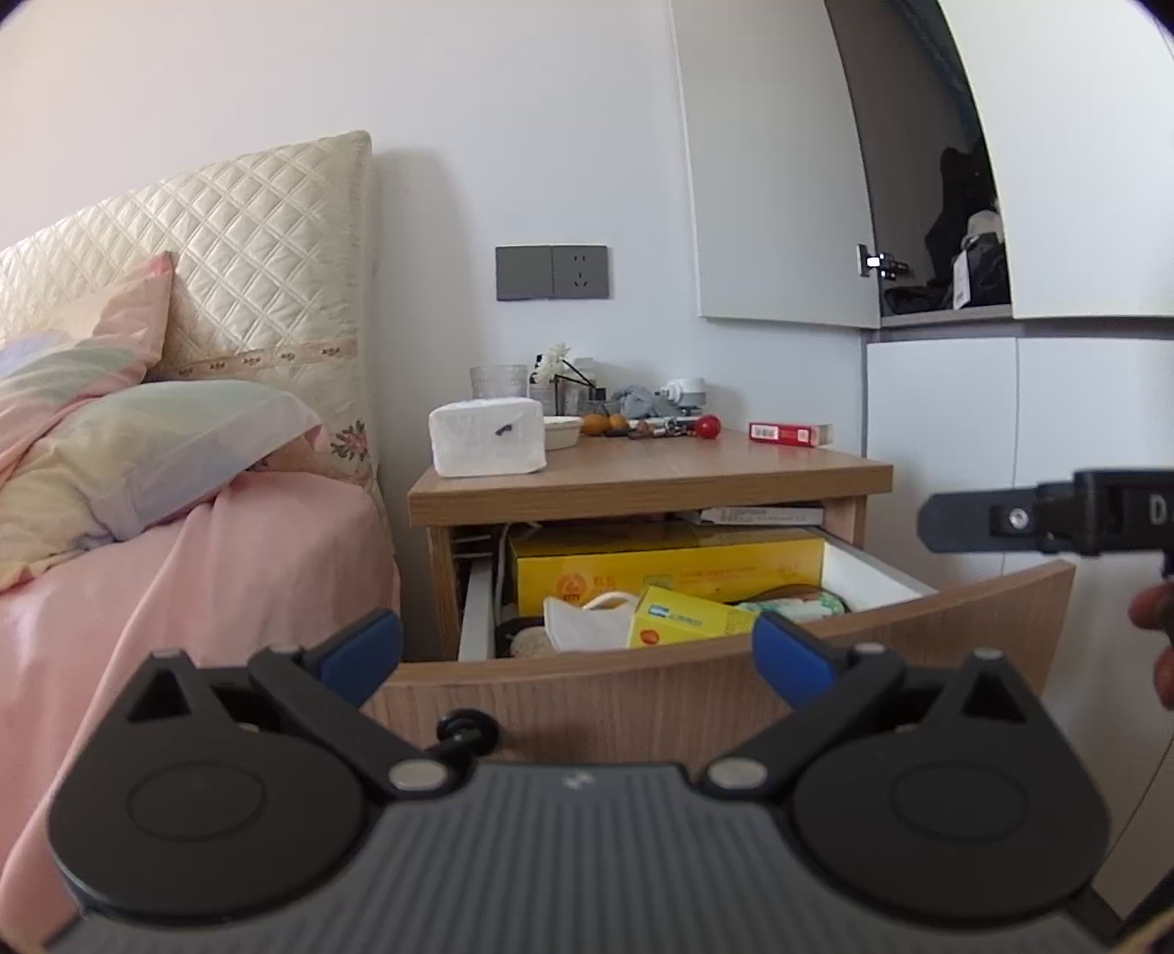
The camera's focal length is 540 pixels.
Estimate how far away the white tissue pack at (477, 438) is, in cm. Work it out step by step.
Actual span ≈ 8.9 cm
Endpoints: (431, 441), (545, 434)
Span in the image = √((545 − 431)² + (441 − 434)²) = 114 px
Depth = focal length × actual span / span in the image = 540 × 8.9 / 114 = 42.2 cm
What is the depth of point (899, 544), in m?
0.807
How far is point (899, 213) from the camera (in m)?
0.799
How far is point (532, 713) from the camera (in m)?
0.184
